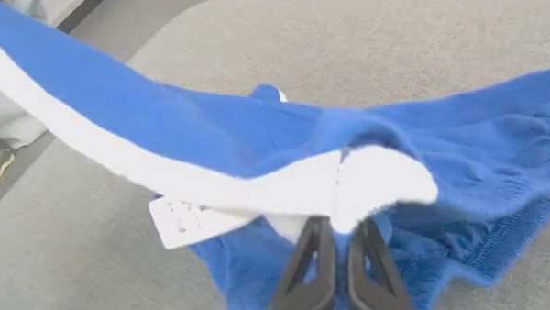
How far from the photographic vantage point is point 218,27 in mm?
521

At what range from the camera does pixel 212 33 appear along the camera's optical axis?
20.27 inches

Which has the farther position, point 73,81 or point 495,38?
point 495,38

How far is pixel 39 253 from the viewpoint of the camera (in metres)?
0.402

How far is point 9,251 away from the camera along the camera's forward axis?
0.437 m

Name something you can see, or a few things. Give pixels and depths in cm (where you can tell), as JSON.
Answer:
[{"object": "gathered waistband", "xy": [371, 191], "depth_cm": 9.8}, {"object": "blue cloth", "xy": [434, 129]}]

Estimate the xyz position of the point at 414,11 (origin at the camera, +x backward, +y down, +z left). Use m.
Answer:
(-0.371, -0.119, -0.116)

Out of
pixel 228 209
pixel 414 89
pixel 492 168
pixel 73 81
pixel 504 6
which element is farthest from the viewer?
pixel 504 6

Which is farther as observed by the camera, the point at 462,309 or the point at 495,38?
the point at 495,38

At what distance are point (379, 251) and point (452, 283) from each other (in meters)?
0.136

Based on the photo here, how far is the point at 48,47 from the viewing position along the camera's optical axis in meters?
0.211

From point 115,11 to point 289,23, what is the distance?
1.546 meters

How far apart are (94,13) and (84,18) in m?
0.062

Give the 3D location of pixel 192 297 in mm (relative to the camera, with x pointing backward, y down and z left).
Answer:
(-280, 88, 49)

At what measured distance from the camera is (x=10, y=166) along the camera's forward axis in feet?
4.792

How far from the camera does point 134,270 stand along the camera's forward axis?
12.73 inches

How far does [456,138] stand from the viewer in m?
0.197

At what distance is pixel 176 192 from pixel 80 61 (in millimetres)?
100
